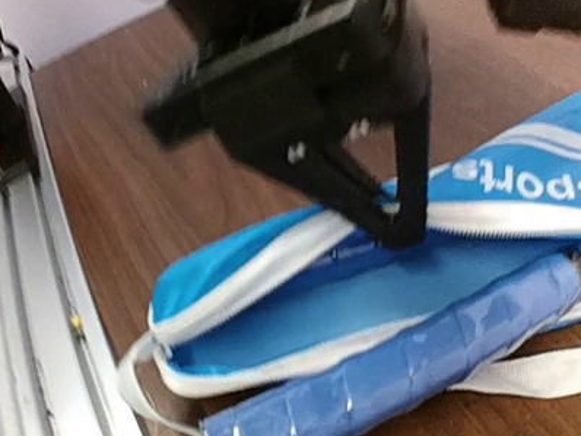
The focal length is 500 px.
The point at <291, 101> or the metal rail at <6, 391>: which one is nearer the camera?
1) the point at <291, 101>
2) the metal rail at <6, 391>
1
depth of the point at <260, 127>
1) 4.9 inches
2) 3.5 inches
1
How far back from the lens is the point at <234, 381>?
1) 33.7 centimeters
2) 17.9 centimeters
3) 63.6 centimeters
2
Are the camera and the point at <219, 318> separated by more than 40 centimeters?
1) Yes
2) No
2
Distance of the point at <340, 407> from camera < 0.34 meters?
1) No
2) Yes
2
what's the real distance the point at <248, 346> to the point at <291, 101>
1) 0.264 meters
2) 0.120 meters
2
